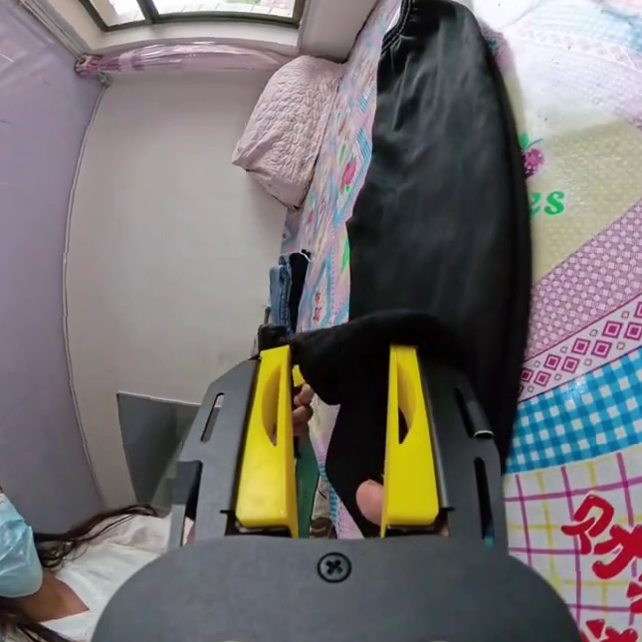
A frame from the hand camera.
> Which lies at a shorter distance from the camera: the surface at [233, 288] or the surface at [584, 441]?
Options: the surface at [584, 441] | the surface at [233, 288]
the surface at [584, 441]
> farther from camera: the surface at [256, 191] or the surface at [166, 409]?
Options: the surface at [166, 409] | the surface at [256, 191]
the surface at [166, 409]
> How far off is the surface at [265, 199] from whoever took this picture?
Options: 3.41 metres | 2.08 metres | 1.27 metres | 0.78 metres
2.08 metres
